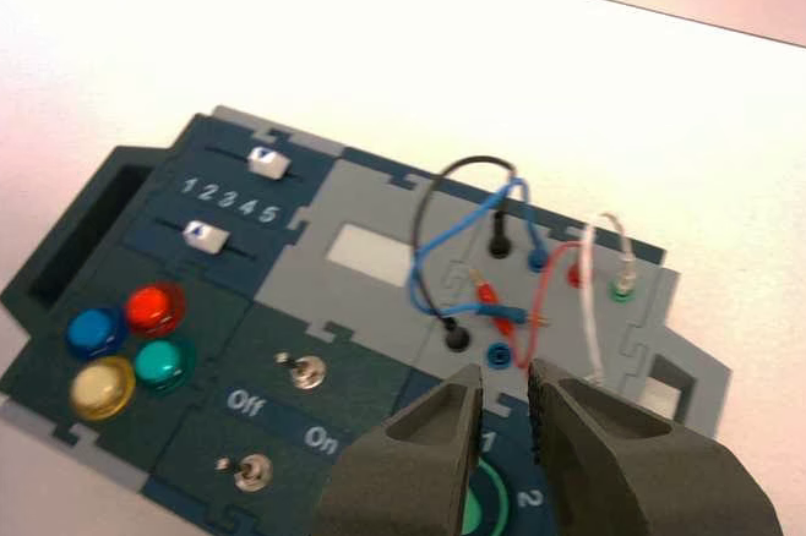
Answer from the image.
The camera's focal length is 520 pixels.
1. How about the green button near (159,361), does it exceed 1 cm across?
Yes.
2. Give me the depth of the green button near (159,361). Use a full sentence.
The depth of the green button near (159,361) is 10.7 in.
